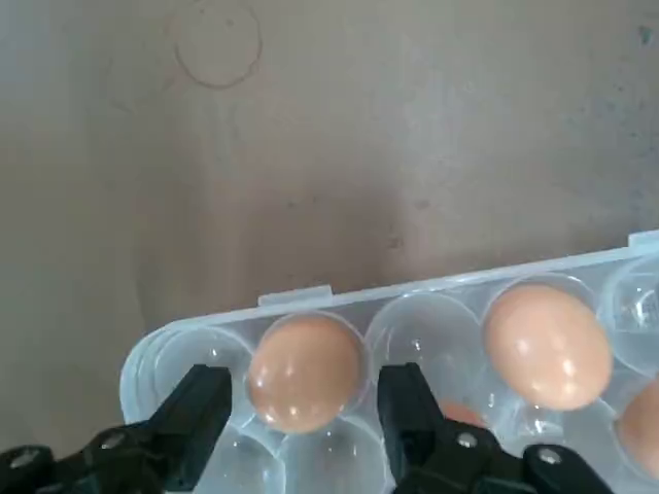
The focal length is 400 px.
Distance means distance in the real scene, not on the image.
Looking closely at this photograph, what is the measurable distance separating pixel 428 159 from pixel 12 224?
0.21 metres

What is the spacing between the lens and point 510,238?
18.3 centimetres

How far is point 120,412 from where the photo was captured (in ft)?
0.69

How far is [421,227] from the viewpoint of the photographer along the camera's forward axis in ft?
0.61

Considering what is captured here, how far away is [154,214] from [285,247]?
68mm

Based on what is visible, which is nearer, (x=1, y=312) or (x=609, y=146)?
(x=609, y=146)

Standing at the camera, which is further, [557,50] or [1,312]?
[1,312]

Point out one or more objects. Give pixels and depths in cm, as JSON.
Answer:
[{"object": "end egg", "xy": [304, 371], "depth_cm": 14.4}]

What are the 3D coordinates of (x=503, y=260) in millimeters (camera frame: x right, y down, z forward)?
(79, 4, 184)

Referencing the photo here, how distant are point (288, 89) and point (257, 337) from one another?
114mm

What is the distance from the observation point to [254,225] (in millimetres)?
194

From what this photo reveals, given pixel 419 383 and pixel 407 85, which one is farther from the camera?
pixel 407 85

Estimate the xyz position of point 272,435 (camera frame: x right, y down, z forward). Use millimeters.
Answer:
(-27, 84, 180)

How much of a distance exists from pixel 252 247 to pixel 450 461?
135 mm

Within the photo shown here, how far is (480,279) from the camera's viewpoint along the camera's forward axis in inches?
6.16

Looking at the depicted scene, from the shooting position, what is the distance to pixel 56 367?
0.696ft

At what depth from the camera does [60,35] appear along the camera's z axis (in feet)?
0.64

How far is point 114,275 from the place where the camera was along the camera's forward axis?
20.3 centimetres
